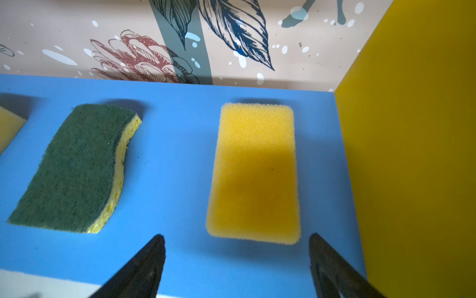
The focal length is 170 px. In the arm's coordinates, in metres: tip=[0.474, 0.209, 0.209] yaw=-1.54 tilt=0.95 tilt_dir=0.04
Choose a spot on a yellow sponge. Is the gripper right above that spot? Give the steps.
Yellow sponge: at (253, 203)
Going straight down, the gripper lands at: (236, 241)
Gap right in the picture: about 0.013 m
Gap up in the picture: about 0.024 m
Picture right, in the arm's axes = (cos(yaw), sin(yaw)) = (cos(-1.54), sin(-1.54)) = (0.031, -1.000)
Picture up, in the arm's axes = (-sin(yaw), cos(yaw)) = (1.000, 0.031)
Move = gap right * picture right + gap up * picture up = 0.013 * (0.031, -1.000) + 0.024 * (1.000, 0.031) = (0.024, -0.012) m
New position = tip + move = (0.474, 0.209) + (0.024, -0.012) = (0.498, 0.197) m
Distance to move = sqrt(0.024^2 + (-0.012)^2) = 0.027 m
Lined up (within 0.02 m)? 0.027 >= 0.02, so no
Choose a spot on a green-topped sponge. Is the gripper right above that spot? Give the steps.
Green-topped sponge: at (70, 199)
Going straight down, the gripper lands at: (236, 241)
Gap right in the picture: about -0.135 m
Gap up in the picture: about 0.029 m
Picture right, in the arm's axes = (cos(yaw), sin(yaw)) = (cos(-1.54), sin(-1.54)) = (0.031, -1.000)
Picture up, in the arm's axes = (-sin(yaw), cos(yaw)) = (1.000, 0.031)
Move = gap right * picture right + gap up * picture up = -0.135 * (0.031, -1.000) + 0.029 * (1.000, 0.031) = (0.025, 0.136) m
New position = tip + move = (0.474, 0.209) + (0.025, 0.136) = (0.499, 0.345) m
Distance to move = sqrt(0.025^2 + 0.136^2) = 0.138 m
Lined up (within 0.02 m)? 0.138 >= 0.02, so no
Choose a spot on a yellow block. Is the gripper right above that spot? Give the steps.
Yellow block: at (405, 95)
Going straight down, the gripper lands at: (236, 241)
Gap right in the picture: about 0.108 m
Gap up in the picture: about 0.075 m
Picture right, in the arm's axes = (cos(yaw), sin(yaw)) = (cos(-1.54), sin(-1.54)) = (0.031, -1.000)
Picture up, in the arm's axes = (-sin(yaw), cos(yaw)) = (1.000, 0.031)
Move = gap right * picture right + gap up * picture up = 0.108 * (0.031, -1.000) + 0.075 * (1.000, 0.031) = (0.078, -0.106) m
New position = tip + move = (0.474, 0.209) + (0.078, -0.106) = (0.552, 0.103) m
Distance to move = sqrt(0.078^2 + (-0.106)^2) = 0.132 m
Lined up (within 0.02 m)? 0.132 >= 0.02, so no
